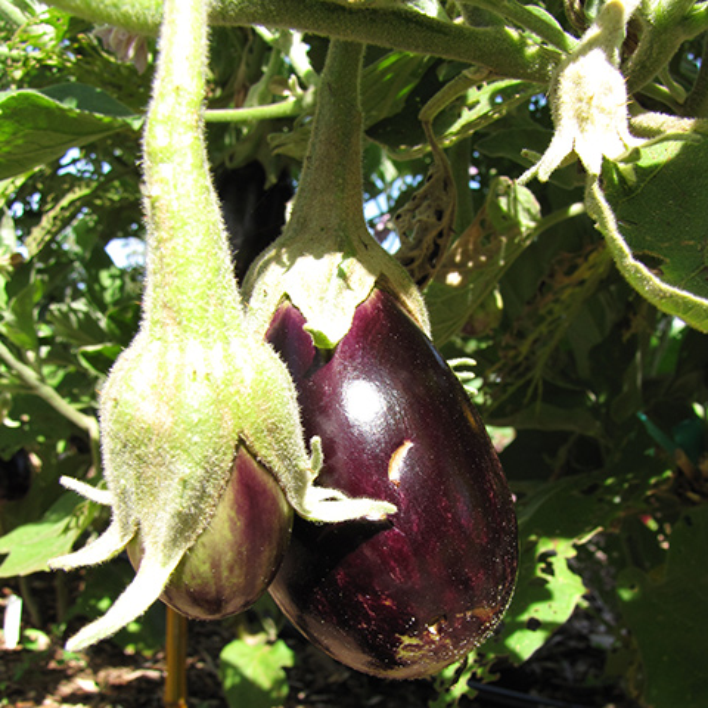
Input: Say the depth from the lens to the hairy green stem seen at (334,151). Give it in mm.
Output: Approx. 434 millimetres.
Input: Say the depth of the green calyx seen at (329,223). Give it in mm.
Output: Approx. 431 millimetres.
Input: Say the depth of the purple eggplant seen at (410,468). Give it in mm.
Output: Approx. 383 millimetres.
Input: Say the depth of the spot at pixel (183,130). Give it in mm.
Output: Approx. 338 millimetres.
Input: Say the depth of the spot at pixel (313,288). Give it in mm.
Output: Approx. 412 millimetres.
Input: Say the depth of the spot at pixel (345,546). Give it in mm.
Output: Approx. 384 millimetres.
